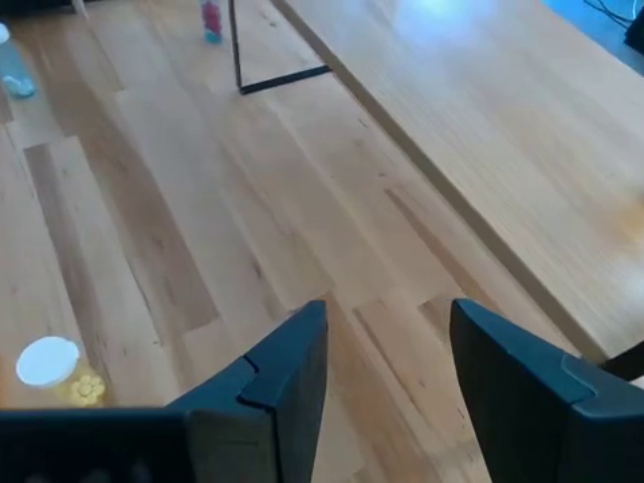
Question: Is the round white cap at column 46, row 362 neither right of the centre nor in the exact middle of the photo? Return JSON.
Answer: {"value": "yes"}

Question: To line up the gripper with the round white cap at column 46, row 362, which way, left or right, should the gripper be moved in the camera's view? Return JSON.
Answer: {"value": "left"}

